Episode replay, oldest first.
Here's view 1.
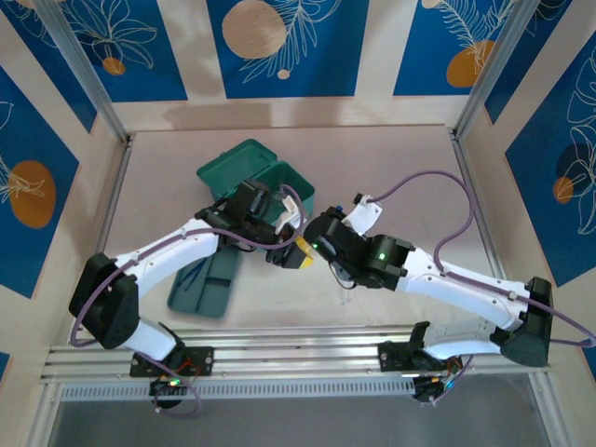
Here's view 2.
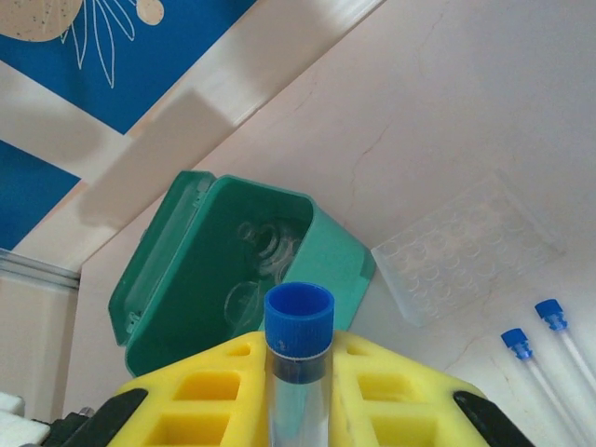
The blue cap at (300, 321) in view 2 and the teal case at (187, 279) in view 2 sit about thirty-four centimetres from each other.
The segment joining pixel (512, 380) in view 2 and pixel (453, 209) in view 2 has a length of fifteen centimetres.
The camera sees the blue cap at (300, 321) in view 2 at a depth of seven centimetres.
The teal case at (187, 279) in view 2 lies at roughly thirty-nine centimetres from the camera.
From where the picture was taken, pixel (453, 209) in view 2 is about thirty-five centimetres away.
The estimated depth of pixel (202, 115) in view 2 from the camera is sixty-two centimetres.
